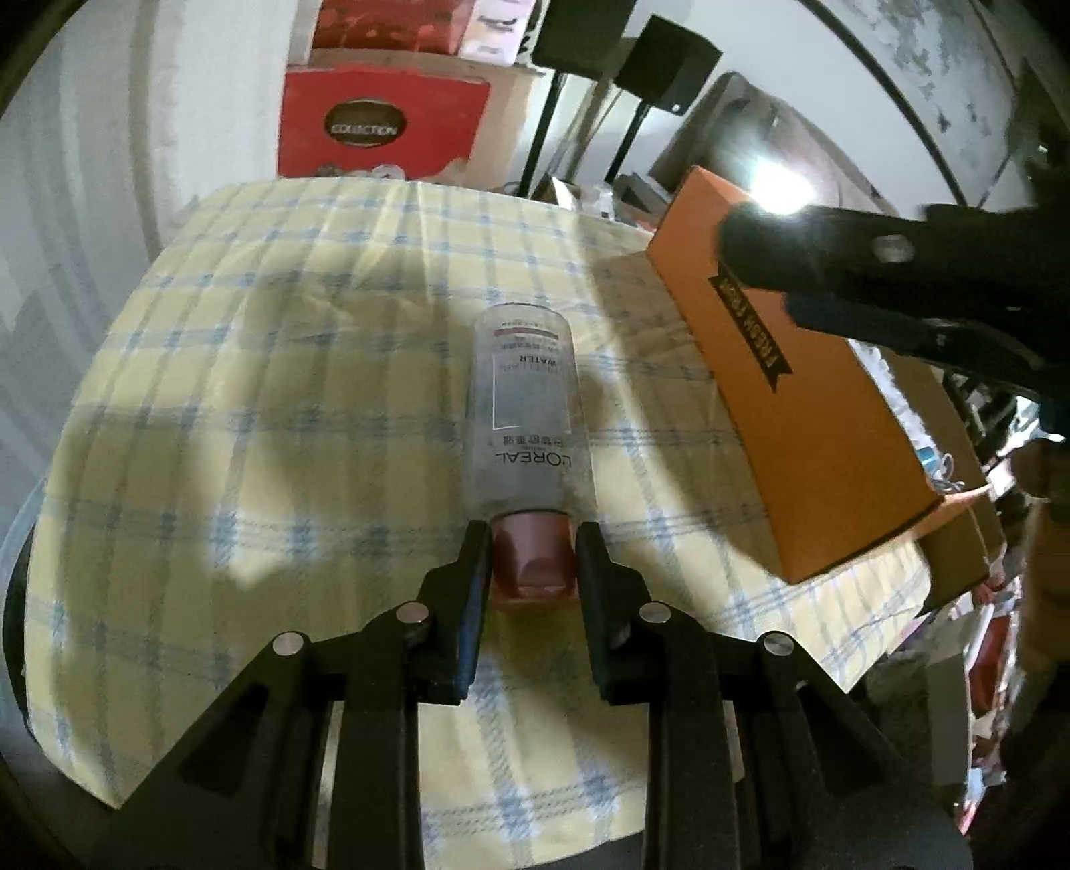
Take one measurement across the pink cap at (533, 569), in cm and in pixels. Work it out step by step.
True span ≈ 2.9 cm
Opposite edges: (532, 510), (534, 607)
Span in pixels = sqrt((534 - 532)^2 + (607 - 510)^2) = 97 px
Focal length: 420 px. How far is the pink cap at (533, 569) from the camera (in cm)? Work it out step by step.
Distance from the camera = focal length * true span / span in pixels = 420 * 2.9 / 97 = 12.6 cm
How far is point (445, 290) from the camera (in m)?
0.21
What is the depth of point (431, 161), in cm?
49.2
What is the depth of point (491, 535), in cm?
12.3
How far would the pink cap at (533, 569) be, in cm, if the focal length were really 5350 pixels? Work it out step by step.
Distance from the camera = focal length * true span / span in pixels = 5350 * 2.9 / 97 = 159.9 cm
